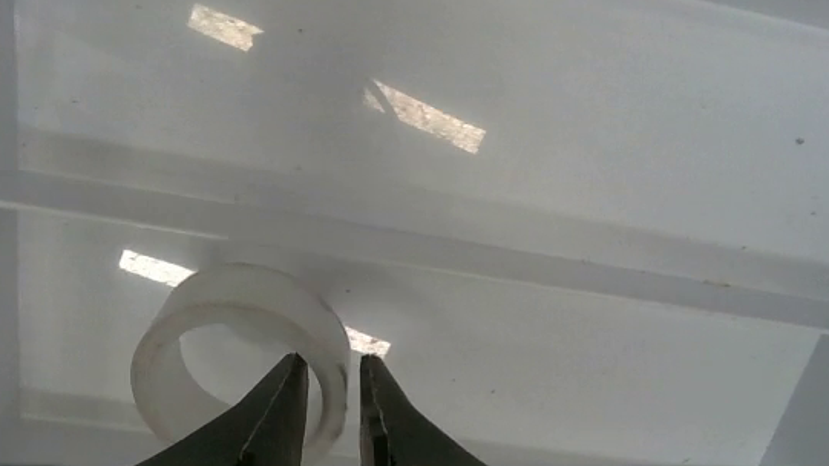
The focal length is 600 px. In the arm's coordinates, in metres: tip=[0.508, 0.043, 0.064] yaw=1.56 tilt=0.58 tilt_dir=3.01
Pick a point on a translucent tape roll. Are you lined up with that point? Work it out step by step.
Translucent tape roll: at (242, 296)
Going straight down, the gripper lands at: (332, 368)
Gap right in the picture ≈ -0.020 m
Gap up in the picture ≈ 0.020 m
Picture right, in the arm's axes = (cos(yaw), sin(yaw)) = (cos(1.56), sin(1.56)) = (0.011, 1.000)
Picture up, in the arm's axes = (-sin(yaw), cos(yaw)) = (-1.000, 0.011)
Move = gap right × picture right + gap up × picture up = -0.020 × (0.011, 1.000) + 0.020 × (-1.000, 0.011) = (-0.020, -0.020) m
Target = tip + move = (0.508, 0.043) + (-0.020, -0.020) = (0.488, 0.023) m
Distance to move = √((-0.020)² + (-0.020)²) = 0.028 m
Lined up (within 0.02 m)? 0.028 ≥ 0.02, so no
